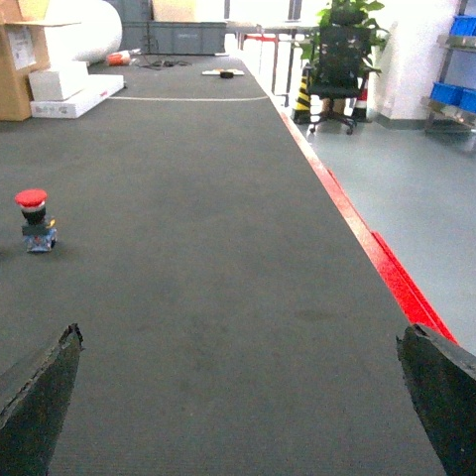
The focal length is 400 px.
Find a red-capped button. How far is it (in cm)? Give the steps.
Position in the image: (32, 197)
Opposite edges: (15, 197), (46, 197)
Span in pixels = 46 - 15 = 31 px
Real span ~ 3.7 cm
Depth = focal length * real span / span in pixels = 400 * 3.7 / 31 = 47.7 cm
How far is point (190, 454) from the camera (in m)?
0.296
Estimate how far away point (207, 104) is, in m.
1.352
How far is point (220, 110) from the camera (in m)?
1.279
